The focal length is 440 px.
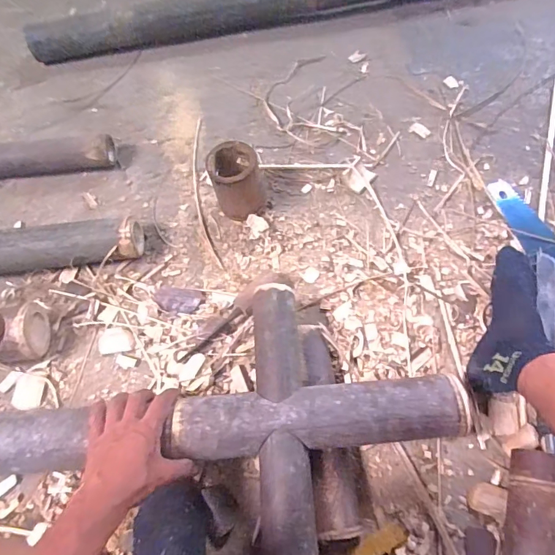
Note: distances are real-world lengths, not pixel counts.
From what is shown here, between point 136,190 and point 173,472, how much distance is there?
1.722ft

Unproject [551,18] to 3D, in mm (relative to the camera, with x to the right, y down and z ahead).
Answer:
(616, -584, 983)

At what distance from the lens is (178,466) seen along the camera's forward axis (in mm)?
528

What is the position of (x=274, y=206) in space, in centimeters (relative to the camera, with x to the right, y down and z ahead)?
(-0.6, -13.2, 80.6)

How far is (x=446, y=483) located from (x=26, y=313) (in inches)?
25.48

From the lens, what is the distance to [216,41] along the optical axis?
1.005m

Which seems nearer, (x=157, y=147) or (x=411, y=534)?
(x=411, y=534)

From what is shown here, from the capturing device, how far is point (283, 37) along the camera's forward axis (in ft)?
3.334

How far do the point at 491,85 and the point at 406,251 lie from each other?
1.485 ft

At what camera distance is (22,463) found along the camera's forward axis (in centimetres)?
55.4

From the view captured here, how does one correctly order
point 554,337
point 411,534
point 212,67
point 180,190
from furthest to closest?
point 212,67
point 180,190
point 554,337
point 411,534

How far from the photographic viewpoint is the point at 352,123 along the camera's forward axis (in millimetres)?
889

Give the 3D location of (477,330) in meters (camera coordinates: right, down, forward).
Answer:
(0.316, 0.084, 0.690)

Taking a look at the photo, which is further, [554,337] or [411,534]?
[554,337]

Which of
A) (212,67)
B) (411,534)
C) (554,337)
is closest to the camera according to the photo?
(411,534)

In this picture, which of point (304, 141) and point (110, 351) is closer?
point (110, 351)

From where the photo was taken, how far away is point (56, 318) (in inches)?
28.52

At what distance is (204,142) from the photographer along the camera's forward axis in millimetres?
880

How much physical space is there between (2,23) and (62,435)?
0.995 m

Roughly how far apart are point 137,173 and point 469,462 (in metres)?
0.747

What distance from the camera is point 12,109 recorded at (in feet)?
2.970

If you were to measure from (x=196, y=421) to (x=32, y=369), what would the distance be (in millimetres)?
317

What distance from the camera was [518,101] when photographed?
893mm
